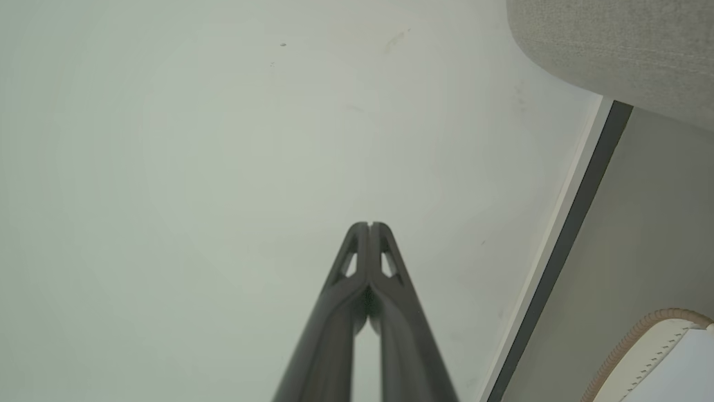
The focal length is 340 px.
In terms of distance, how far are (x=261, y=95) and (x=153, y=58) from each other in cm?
16.6

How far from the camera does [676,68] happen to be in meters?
0.176

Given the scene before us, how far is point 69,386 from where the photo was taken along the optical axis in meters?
0.839

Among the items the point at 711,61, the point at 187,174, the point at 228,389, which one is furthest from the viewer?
the point at 228,389

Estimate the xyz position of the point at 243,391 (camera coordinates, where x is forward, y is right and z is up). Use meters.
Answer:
(0.862, -0.295, -0.494)

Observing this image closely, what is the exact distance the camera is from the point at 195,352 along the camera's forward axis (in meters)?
0.796

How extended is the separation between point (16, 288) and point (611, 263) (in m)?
1.208

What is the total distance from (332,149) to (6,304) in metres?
0.802

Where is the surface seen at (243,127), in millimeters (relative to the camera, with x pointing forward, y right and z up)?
(568, -189, 122)

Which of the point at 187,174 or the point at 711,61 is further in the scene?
the point at 187,174

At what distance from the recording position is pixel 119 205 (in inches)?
24.74

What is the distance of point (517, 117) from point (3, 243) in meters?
1.000

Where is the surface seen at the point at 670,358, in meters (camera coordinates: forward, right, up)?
(0.355, 0.368, -0.185)

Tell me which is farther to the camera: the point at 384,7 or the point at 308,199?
the point at 308,199

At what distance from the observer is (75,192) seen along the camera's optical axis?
0.616m

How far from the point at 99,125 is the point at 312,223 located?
0.388 m

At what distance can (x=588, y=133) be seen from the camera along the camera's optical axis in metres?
0.565

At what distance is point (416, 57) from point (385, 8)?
81 millimetres

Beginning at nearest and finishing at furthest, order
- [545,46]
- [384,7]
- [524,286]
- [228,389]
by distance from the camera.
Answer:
[545,46] → [384,7] → [524,286] → [228,389]

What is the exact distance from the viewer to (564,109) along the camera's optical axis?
0.550 metres

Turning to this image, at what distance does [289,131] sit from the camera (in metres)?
0.570

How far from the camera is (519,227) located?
64.7 centimetres

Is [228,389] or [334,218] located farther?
[228,389]
